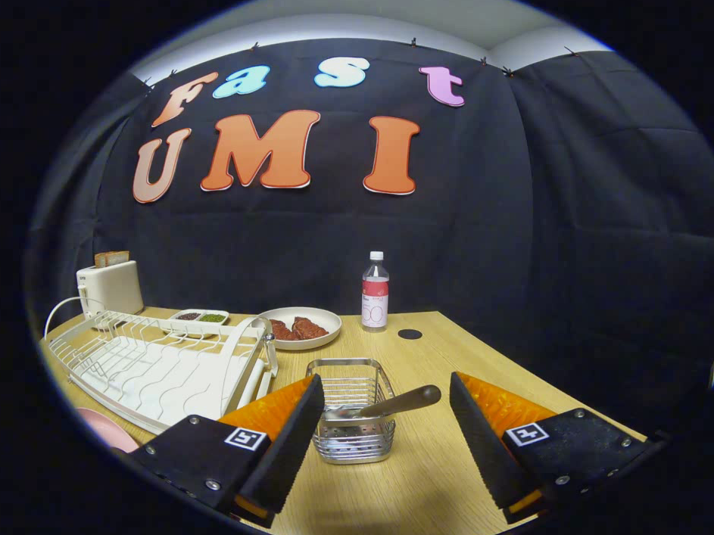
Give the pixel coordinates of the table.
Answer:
(422,480)

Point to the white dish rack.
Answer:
(157, 362)

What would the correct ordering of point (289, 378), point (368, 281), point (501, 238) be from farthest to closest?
point (501, 238)
point (368, 281)
point (289, 378)

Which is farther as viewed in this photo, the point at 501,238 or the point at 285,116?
the point at 501,238

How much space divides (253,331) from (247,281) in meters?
0.368

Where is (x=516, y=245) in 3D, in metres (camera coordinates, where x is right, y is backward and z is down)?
(0.514, -0.687, -0.088)

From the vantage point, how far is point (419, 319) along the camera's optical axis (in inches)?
24.05

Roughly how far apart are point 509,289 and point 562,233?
0.287 meters

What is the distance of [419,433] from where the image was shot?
7.78 inches

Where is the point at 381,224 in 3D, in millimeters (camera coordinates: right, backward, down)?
(68, -683, -139)

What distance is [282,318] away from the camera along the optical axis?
1.838 feet

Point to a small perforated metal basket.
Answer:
(351, 426)

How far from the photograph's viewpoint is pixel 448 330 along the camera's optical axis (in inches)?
20.83

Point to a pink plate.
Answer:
[106, 430]

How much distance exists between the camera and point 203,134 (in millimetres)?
565

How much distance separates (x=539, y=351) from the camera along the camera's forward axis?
0.630m

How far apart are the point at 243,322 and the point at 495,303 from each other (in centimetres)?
76.9

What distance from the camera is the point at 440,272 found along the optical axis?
724 millimetres

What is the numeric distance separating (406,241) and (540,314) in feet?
1.752

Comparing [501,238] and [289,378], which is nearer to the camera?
[289,378]

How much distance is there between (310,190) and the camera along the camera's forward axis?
2.116ft
